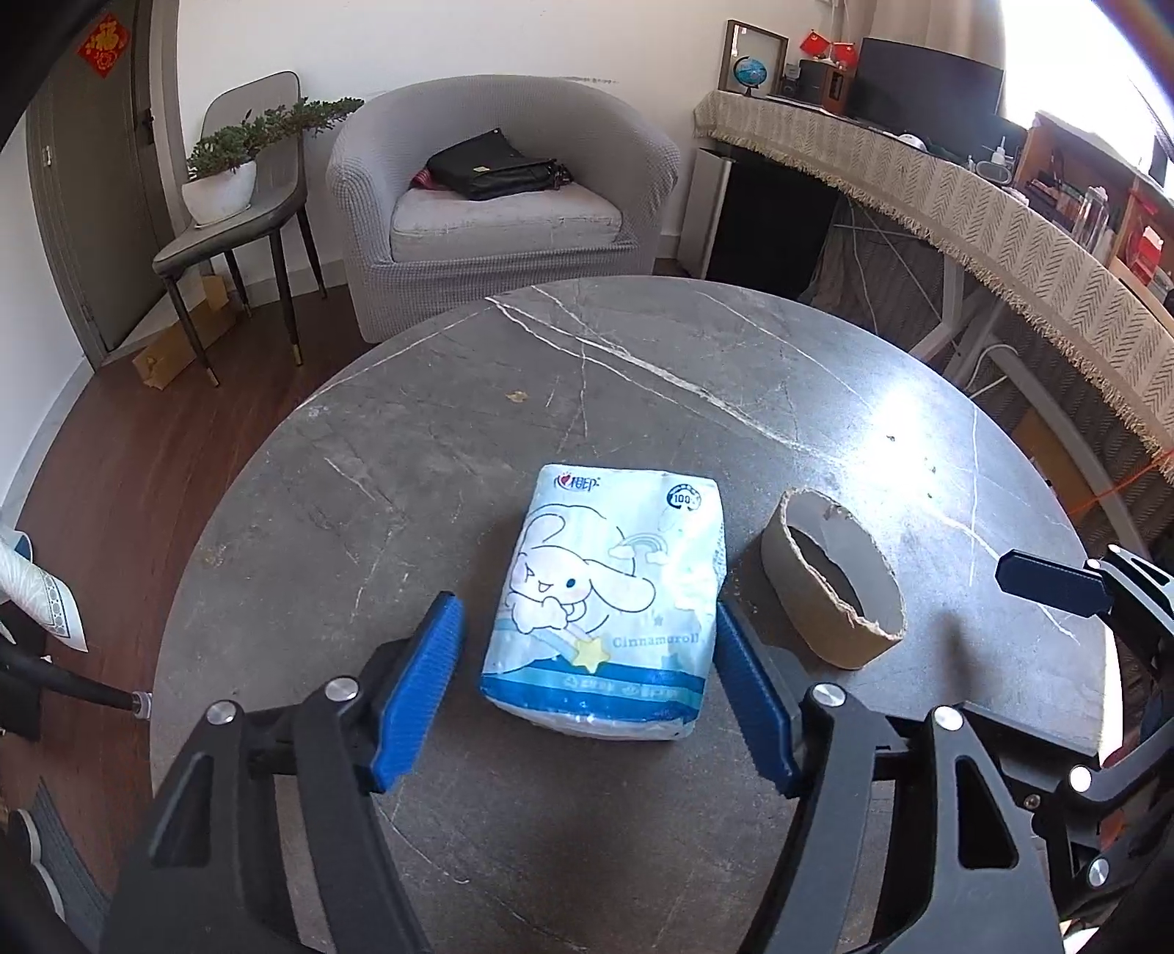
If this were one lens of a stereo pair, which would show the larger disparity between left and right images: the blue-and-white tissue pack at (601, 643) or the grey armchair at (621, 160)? the blue-and-white tissue pack
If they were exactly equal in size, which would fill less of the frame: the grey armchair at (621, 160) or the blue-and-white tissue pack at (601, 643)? the grey armchair
